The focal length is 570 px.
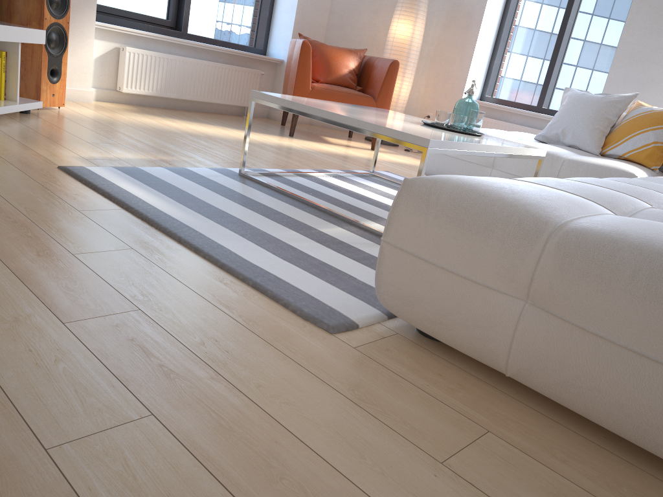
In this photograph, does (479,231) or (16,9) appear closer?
(479,231)

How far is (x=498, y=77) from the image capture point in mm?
5918

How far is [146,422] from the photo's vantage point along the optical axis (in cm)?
98

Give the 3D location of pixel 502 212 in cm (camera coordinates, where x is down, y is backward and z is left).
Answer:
(-8, -129, -38)

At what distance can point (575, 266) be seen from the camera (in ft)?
3.84

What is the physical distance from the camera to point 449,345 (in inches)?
55.5

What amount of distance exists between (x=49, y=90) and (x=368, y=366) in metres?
3.30

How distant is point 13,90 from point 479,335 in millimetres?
3164

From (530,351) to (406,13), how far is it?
484 centimetres

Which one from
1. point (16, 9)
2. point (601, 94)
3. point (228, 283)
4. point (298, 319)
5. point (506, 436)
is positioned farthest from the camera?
point (601, 94)

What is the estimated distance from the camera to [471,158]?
3663 mm

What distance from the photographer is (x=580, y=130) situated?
12.4ft

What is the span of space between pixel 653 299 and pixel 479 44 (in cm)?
505

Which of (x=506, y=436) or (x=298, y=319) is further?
(x=298, y=319)

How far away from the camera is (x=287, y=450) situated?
0.98 m

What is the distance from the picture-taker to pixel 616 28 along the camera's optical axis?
5.13 meters

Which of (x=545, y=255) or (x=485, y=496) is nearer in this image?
(x=485, y=496)

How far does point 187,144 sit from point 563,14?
393cm

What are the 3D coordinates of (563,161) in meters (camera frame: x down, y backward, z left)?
(-0.50, -3.29, -1.33)

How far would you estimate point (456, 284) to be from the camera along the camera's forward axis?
134cm

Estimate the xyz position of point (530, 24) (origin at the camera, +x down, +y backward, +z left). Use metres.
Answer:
(-2.20, -5.65, -1.96)

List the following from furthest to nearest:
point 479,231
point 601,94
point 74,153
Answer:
1. point 601,94
2. point 74,153
3. point 479,231

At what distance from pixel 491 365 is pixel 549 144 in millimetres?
2903
